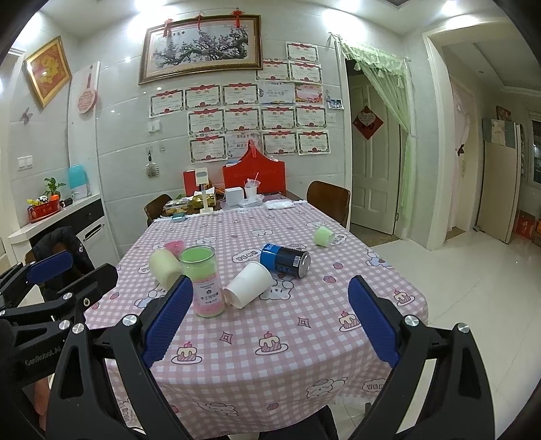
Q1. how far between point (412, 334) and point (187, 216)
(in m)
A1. 1.059 m.

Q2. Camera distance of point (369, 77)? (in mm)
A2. 1437 mm.

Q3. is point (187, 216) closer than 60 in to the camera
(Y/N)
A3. Y.

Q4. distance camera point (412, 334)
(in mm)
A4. 60 mm.

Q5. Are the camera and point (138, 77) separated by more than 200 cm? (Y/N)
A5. N.

